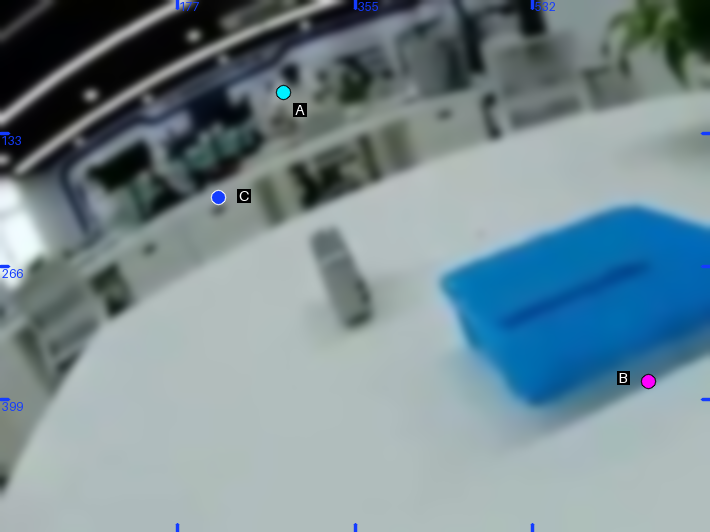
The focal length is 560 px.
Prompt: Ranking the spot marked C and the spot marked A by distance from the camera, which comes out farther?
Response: The spot marked A

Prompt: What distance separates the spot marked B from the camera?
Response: 0.9 ft

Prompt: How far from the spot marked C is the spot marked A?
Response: 10.5 ft

